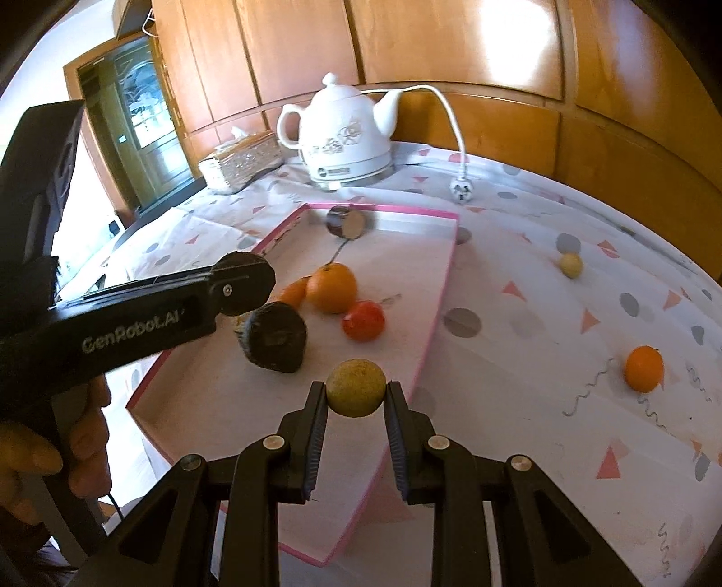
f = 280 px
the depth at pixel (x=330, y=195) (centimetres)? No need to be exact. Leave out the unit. 40
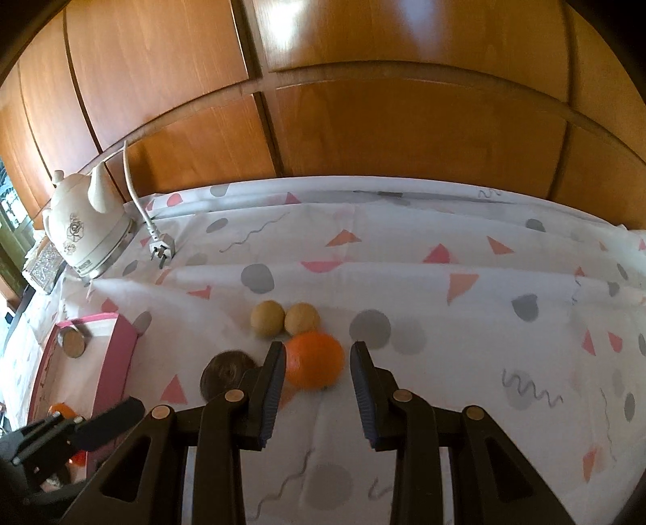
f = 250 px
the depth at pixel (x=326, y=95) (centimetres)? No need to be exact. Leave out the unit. 22
